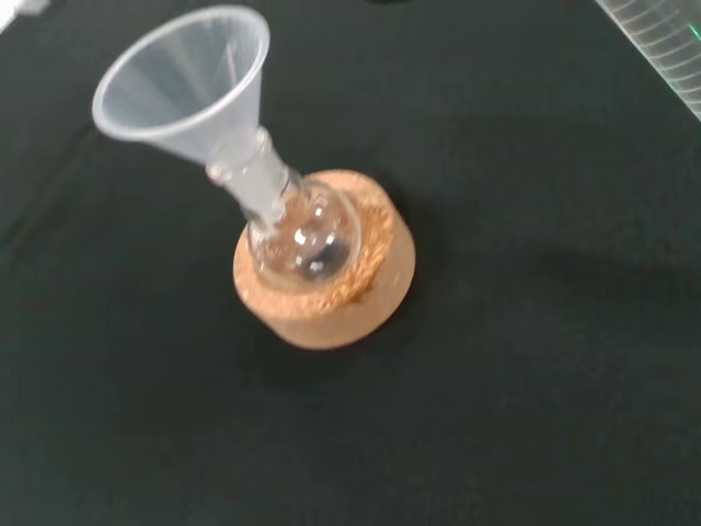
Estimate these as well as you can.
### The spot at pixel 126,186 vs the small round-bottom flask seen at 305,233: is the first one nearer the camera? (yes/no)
No

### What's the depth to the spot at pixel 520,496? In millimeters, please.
The spot at pixel 520,496 sits 234 mm from the camera.

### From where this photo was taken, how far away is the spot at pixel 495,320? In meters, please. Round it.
The spot at pixel 495,320 has a depth from the camera of 0.27 m.

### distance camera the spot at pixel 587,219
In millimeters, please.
The estimated depth of the spot at pixel 587,219 from the camera is 281 mm.

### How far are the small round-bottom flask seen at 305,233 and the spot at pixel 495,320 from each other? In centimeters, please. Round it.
The distance separating the small round-bottom flask seen at 305,233 and the spot at pixel 495,320 is roughly 9 cm.

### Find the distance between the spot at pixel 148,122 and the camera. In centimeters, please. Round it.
Relative to the camera, the spot at pixel 148,122 sits at a depth of 23 cm.

